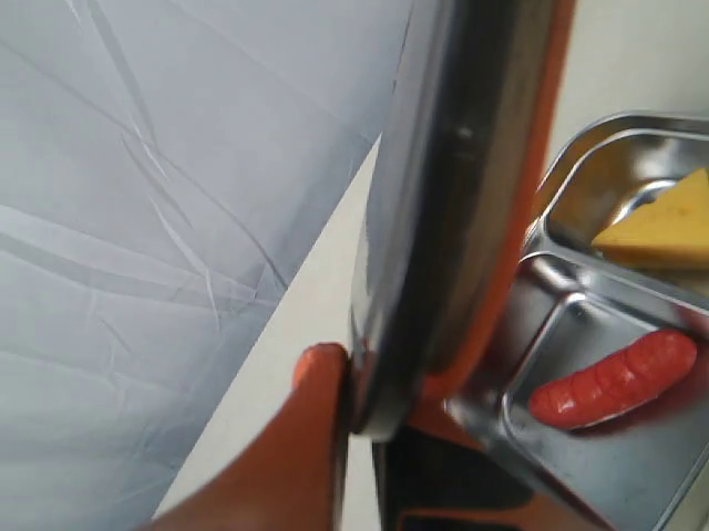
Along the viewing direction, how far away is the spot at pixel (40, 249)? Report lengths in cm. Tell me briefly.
55.5 cm from the camera.

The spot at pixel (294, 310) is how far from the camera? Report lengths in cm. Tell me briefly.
Approximately 60.2 cm.

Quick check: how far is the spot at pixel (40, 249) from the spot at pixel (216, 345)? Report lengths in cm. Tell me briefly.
About 21.8 cm.

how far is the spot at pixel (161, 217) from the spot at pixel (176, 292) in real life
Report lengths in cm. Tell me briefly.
~8.9 cm

